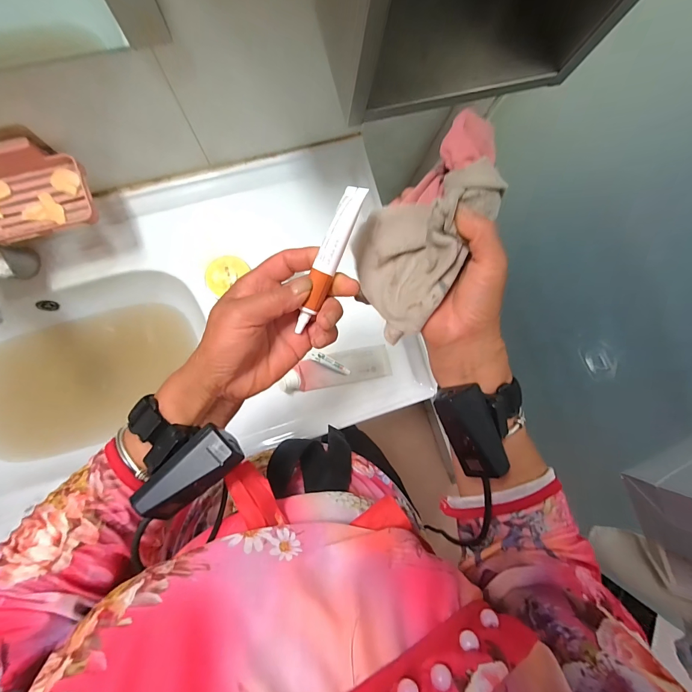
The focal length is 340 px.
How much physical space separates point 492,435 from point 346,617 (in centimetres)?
14.9

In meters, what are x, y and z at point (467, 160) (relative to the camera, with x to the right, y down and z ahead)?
(0.089, -0.135, 0.246)

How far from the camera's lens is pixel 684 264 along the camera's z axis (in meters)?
0.404

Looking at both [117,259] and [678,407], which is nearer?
[678,407]

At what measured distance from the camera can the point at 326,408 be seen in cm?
56.2

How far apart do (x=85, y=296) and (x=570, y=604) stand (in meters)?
0.736

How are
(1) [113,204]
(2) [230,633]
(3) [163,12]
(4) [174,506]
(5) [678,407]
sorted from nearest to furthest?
(2) [230,633], (4) [174,506], (3) [163,12], (5) [678,407], (1) [113,204]

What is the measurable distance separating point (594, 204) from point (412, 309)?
1.372 feet

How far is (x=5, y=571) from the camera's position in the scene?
216 mm

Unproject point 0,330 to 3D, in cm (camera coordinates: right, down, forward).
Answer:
(-57.2, -2.5, 56.0)

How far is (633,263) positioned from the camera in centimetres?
46.0

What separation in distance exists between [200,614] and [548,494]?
0.257 metres

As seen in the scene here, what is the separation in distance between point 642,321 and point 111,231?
0.793 metres

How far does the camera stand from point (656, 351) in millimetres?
447

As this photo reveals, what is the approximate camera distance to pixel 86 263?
54.0 centimetres

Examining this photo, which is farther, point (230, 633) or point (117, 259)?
point (117, 259)

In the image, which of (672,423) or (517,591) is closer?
(517,591)

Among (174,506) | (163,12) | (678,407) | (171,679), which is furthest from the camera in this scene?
(678,407)

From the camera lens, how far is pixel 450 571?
0.220 metres

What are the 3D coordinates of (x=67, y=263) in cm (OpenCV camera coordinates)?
(-44.0, -13.0, 53.3)

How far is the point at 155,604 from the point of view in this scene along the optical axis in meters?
0.179

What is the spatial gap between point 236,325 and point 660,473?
39.1 cm

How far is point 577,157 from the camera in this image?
49.0cm
